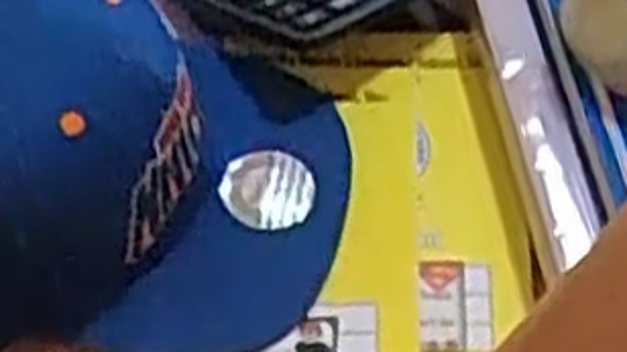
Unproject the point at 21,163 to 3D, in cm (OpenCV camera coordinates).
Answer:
(-11.9, -0.5, 56.9)

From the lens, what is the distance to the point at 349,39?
0.708 m

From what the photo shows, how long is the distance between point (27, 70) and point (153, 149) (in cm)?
6.6

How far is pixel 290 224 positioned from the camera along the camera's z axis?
66.1 cm

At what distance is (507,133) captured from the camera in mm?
689

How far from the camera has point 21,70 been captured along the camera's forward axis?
1.844 ft

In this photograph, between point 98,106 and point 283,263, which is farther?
point 283,263

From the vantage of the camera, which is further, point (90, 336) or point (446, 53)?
point (446, 53)

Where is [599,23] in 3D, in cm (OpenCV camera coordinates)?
(14.3, -7.6, 68.5)

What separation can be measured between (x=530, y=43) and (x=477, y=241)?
108mm

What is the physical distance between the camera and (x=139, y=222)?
612 millimetres

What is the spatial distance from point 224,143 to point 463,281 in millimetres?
134

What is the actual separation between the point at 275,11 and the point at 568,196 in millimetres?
172

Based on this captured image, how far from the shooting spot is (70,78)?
22.59 inches

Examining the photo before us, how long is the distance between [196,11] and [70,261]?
0.165 meters

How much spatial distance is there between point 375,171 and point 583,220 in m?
0.105

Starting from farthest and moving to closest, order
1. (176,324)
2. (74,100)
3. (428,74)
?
(428,74) > (176,324) > (74,100)

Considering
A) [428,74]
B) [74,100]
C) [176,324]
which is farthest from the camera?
[428,74]

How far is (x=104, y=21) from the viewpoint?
58.9 cm

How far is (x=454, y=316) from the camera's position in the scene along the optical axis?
652 millimetres

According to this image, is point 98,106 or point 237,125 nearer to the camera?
point 98,106

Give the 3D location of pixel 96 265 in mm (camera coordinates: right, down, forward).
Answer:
(-95, 39, 612)

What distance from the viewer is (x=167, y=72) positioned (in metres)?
0.599
